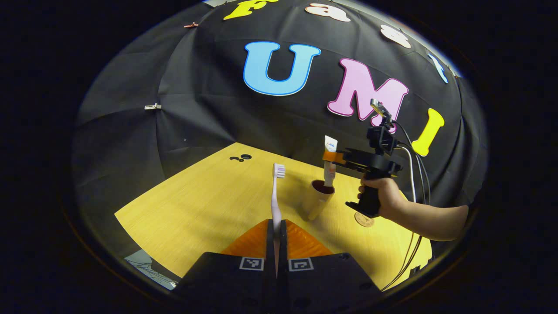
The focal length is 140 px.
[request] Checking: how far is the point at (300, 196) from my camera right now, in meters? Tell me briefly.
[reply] Along the camera's viewing axis, the point at (300, 196) is 0.495m out.
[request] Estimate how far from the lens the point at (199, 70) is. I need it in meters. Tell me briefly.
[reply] The camera sees the point at (199, 70) at a depth of 0.520m.
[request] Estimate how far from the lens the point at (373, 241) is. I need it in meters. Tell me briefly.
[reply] The z-distance from the camera to the point at (373, 241) is 0.315m.
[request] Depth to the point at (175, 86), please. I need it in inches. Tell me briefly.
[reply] The distance between the lens and the point at (175, 86) is 18.6in.
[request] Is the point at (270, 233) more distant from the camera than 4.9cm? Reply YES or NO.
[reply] YES
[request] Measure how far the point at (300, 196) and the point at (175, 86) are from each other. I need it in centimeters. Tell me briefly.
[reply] Going straight from the point at (300, 196) to the point at (175, 86) covers 85.1cm.
